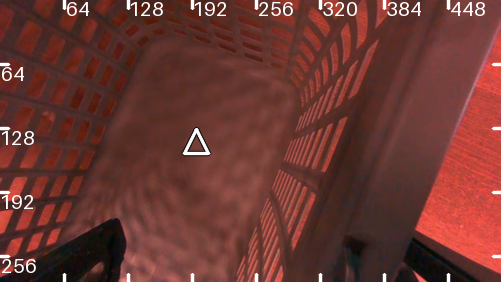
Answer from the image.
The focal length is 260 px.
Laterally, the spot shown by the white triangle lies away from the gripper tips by 6.3 centimeters left.
